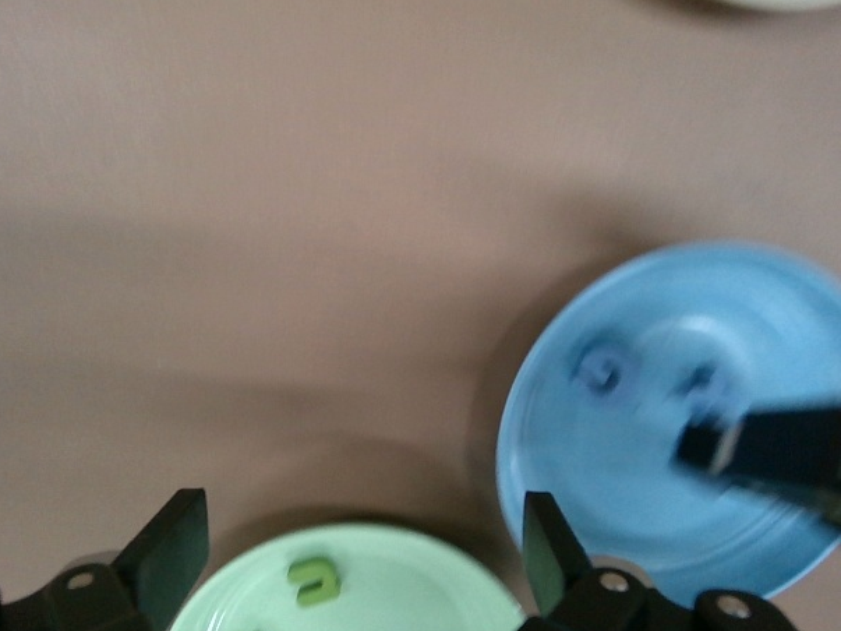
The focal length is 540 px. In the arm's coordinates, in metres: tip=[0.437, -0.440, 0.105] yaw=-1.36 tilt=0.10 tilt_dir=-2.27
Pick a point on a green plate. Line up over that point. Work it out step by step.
Green plate: at (409, 591)
Spot straight below the gripper: (365, 403)
Offset right in the picture: about 0.021 m
Offset up in the picture: about -0.108 m
Picture right, in the arm's axes = (cos(yaw), sin(yaw)) = (cos(-1.36), sin(-1.36)) = (0.209, -0.978)
Picture up, in the arm's axes = (-sin(yaw), cos(yaw)) = (0.978, 0.209)
Move = offset right * picture right + offset up * picture up = 0.021 * (0.209, -0.978) + (-0.108) * (0.978, 0.209) = (-0.101, -0.043) m
New position = tip + move = (0.437, -0.440) + (-0.101, -0.043) = (0.336, -0.483) m
Length of the move = sqrt((-0.101)^2 + (-0.043)^2) = 0.110 m
Lined up before the move (within 0.02 m)? 0.110 >= 0.02, so no
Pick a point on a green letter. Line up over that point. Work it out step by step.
Green letter: at (314, 582)
Spot straight below the gripper: (365, 403)
Offset right in the picture: about -0.030 m
Offset up in the picture: about -0.099 m
Picture right, in the arm's axes = (cos(yaw), sin(yaw)) = (cos(-1.36), sin(-1.36)) = (0.209, -0.978)
Picture up, in the arm's axes = (-sin(yaw), cos(yaw)) = (0.978, 0.209)
Move = offset right * picture right + offset up * picture up = -0.030 * (0.209, -0.978) + (-0.099) * (0.978, 0.209) = (-0.103, 0.009) m
New position = tip + move = (0.437, -0.440) + (-0.103, 0.009) = (0.334, -0.431) m
Length of the move = sqrt((-0.103)^2 + 0.009^2) = 0.103 m
Lined up before the move (within 0.02 m)? 0.103 >= 0.02, so no
